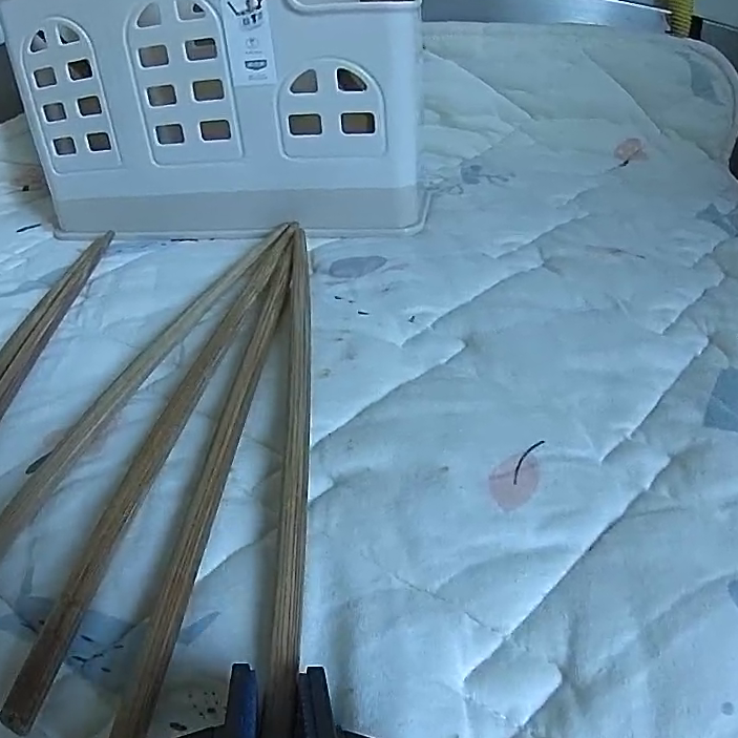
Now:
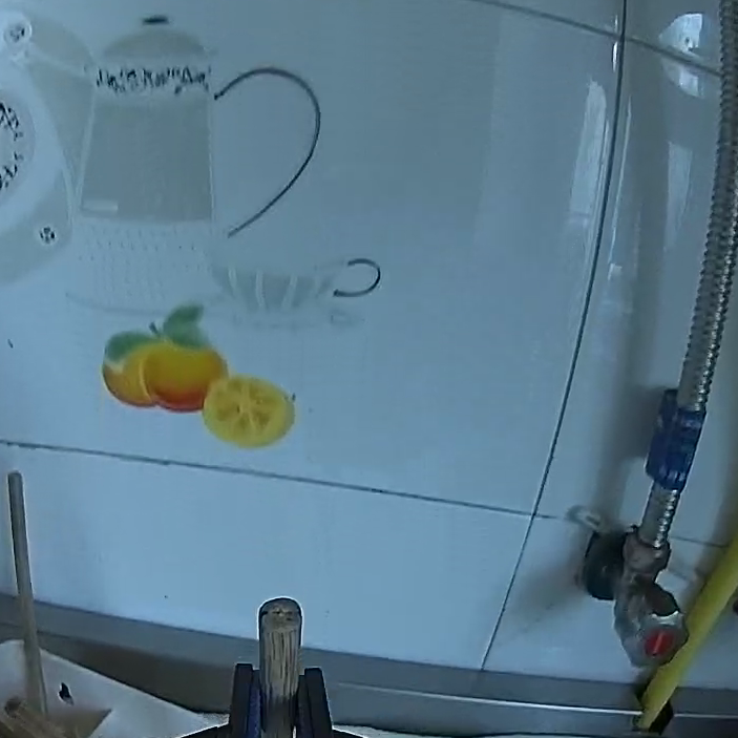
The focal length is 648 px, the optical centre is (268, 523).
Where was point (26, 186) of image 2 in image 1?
out of view
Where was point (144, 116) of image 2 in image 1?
out of view
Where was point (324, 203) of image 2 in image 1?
out of view
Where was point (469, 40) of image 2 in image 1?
out of view
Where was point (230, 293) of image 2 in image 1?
out of view
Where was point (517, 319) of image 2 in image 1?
out of view
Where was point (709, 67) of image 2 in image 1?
out of view
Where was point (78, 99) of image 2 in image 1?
out of view
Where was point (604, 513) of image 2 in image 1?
out of view
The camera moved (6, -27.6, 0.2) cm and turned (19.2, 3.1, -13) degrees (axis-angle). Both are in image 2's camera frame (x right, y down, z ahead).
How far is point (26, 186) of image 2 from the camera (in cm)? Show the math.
Same point in image 1: out of view, so can't triangulate
Depth ~ 27.2 cm
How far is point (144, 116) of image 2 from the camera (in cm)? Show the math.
Same point in image 1: out of view, so can't triangulate
Depth ~ 25.1 cm
